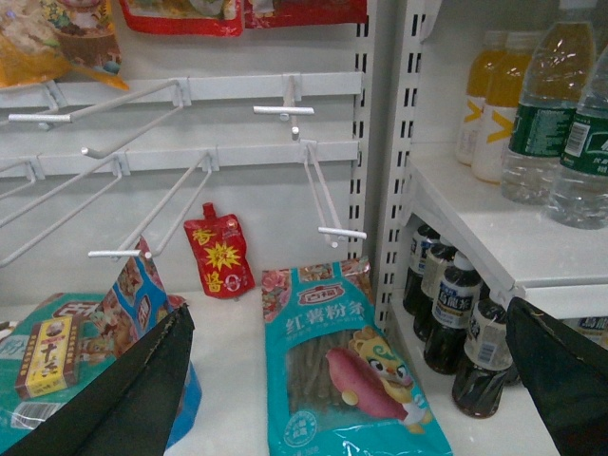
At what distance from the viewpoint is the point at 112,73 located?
47.5cm

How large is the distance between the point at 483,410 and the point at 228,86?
57.0 centimetres

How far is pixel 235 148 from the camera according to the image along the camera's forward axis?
1.848ft

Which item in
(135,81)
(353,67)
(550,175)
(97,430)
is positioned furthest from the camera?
(353,67)

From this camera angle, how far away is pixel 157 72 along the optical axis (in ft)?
1.692

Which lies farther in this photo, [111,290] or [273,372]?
[273,372]

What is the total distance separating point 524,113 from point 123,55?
0.503 metres

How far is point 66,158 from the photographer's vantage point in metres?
0.546

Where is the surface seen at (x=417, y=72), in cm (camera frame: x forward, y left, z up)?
(56.3, -15.7, 24.5)

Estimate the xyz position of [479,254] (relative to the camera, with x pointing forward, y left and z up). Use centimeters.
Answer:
(38.6, -17.0, -1.7)

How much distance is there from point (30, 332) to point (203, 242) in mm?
269

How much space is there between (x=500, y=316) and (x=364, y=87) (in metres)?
0.374

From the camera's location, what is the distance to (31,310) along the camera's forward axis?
26.33 inches

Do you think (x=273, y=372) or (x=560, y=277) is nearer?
(x=560, y=277)

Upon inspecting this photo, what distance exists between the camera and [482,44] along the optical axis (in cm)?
54.4

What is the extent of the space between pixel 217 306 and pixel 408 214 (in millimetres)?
370

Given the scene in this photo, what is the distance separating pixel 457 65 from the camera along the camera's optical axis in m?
0.559

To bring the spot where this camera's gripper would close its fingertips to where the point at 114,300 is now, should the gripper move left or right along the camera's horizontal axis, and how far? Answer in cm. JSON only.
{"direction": "left", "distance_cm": 19.7}

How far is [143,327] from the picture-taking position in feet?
1.340

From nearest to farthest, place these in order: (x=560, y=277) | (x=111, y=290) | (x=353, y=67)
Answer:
1. (x=560, y=277)
2. (x=111, y=290)
3. (x=353, y=67)

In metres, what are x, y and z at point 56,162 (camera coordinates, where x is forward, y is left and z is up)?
(0.546, 0.367, 0.108)

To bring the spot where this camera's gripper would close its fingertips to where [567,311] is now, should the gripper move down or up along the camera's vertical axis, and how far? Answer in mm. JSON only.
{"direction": "down", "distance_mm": 42}

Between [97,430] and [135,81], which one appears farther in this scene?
[135,81]

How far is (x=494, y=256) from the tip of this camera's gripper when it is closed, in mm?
309

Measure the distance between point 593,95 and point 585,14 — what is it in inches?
3.48

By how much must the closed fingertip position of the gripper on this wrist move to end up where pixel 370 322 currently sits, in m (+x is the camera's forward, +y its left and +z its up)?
(0.476, -0.081, -0.106)

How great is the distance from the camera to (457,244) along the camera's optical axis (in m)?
0.443
